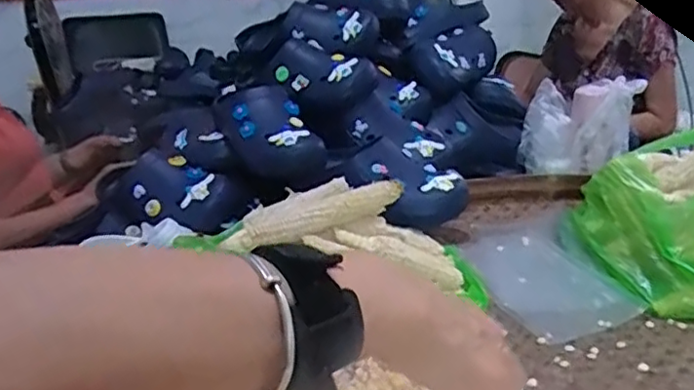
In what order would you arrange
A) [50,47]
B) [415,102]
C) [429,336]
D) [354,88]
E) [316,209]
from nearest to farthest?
1. [429,336]
2. [316,209]
3. [354,88]
4. [415,102]
5. [50,47]

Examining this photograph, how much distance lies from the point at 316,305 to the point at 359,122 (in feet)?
2.678

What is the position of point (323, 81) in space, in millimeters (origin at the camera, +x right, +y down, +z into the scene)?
(-39, -185, 1033)

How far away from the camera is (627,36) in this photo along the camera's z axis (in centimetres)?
160.5

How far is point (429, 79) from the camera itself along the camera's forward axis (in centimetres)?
116.6

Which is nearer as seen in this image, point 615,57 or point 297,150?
point 297,150

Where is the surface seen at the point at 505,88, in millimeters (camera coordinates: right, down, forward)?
(315, -212, 1263)

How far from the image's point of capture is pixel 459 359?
30.2 cm

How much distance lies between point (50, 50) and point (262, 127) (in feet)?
4.621

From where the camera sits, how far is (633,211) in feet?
2.847

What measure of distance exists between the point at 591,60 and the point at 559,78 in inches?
8.58

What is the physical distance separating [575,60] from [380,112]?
1056 mm

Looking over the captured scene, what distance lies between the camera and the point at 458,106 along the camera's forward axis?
1.180 meters

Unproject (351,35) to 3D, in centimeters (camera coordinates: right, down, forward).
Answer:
(0.8, -28.3, 112.8)

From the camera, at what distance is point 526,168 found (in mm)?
1164

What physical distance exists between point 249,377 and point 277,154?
71.1 cm

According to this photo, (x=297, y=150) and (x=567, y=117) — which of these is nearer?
(x=297, y=150)

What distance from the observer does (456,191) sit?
3.102 feet

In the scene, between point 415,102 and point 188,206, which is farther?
point 415,102

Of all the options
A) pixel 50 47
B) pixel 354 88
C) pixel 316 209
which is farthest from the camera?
pixel 50 47

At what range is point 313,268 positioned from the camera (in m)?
0.245

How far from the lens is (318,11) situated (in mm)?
1157

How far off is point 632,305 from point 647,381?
0.218 metres
